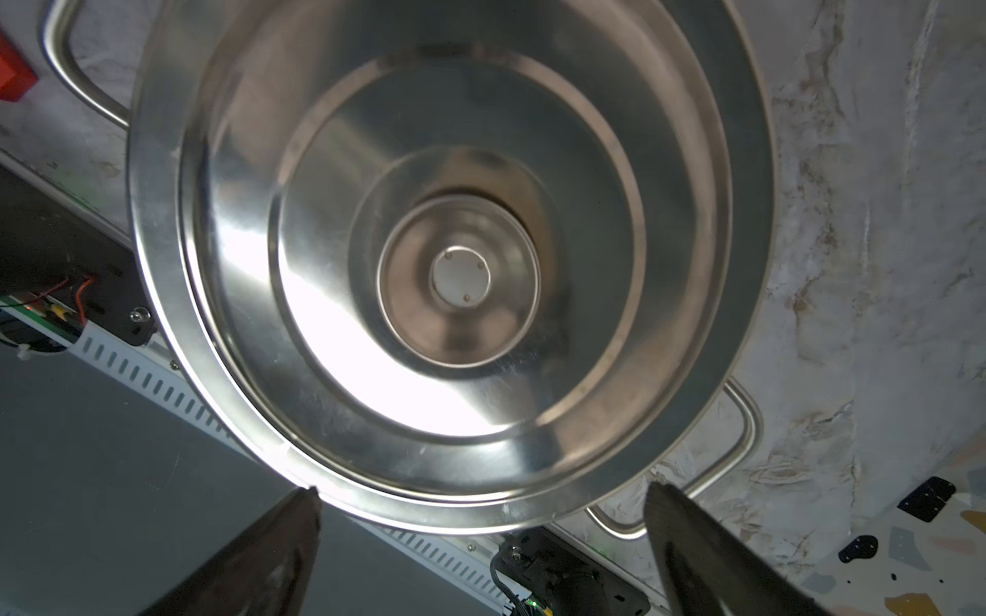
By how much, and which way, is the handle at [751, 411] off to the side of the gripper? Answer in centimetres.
Right: 12.5 centimetres.

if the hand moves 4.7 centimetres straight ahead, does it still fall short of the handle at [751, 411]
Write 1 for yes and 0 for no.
1

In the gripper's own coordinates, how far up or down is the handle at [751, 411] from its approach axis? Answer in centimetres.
Down: 2.7 centimetres.

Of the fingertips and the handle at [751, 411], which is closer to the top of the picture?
The handle at [751, 411].

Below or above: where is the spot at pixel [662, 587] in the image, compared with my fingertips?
Below.

